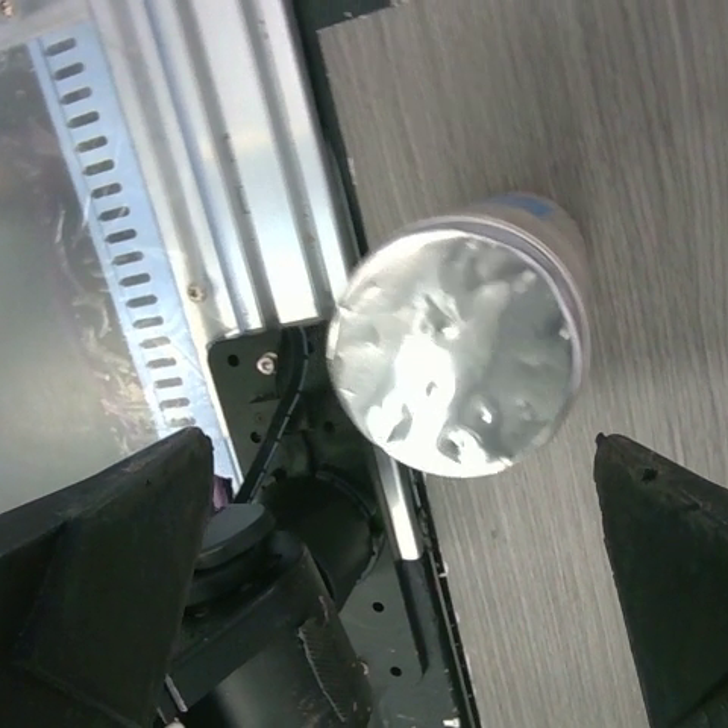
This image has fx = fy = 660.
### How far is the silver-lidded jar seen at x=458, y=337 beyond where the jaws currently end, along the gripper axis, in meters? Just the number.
0.013

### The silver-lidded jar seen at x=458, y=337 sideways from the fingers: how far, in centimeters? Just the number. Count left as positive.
-1.2

